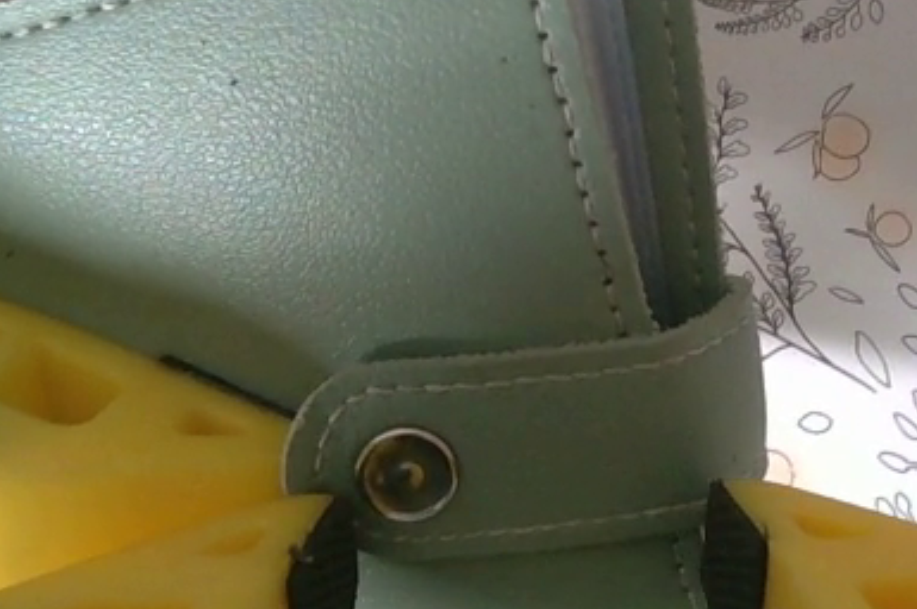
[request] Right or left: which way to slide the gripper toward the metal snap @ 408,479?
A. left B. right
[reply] A.
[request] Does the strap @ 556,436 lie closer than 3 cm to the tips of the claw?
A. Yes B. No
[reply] A.
